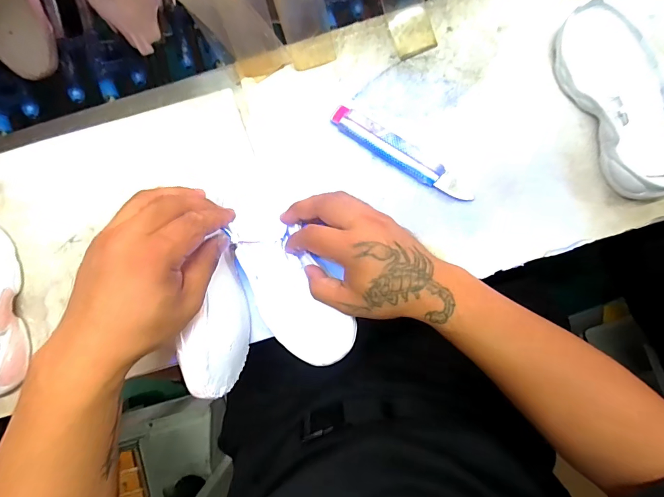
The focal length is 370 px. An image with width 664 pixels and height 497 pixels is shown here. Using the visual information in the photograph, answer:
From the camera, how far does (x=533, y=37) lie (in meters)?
0.374

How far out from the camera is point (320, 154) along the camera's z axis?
0.398 metres

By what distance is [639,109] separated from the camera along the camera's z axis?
34.0 centimetres

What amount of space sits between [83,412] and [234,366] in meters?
0.124

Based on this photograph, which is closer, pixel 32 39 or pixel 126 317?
pixel 126 317

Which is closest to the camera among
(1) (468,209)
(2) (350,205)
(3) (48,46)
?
(2) (350,205)

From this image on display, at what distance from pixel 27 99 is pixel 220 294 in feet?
1.233

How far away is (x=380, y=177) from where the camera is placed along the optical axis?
0.388m

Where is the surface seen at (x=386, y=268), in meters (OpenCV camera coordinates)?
(0.045, 0.016, 0.300)

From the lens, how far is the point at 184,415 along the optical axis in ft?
3.274

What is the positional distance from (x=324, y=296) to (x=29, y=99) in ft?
1.487

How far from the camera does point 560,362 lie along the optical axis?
270mm

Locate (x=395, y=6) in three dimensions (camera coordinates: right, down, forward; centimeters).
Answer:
(6.8, -25.6, 38.7)

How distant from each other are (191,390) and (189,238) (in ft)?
0.458

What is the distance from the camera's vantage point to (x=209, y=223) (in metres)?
0.295

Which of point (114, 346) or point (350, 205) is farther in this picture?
point (350, 205)

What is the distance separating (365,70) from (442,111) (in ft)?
0.302

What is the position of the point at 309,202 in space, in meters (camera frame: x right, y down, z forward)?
(-0.019, -0.041, 0.335)

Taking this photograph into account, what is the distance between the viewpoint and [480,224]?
0.375 meters

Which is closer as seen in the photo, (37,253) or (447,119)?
(447,119)

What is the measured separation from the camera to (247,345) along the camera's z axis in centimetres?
38.0

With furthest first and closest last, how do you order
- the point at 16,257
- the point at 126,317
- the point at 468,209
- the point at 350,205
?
the point at 16,257 → the point at 468,209 → the point at 350,205 → the point at 126,317

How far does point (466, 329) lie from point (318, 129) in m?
0.251
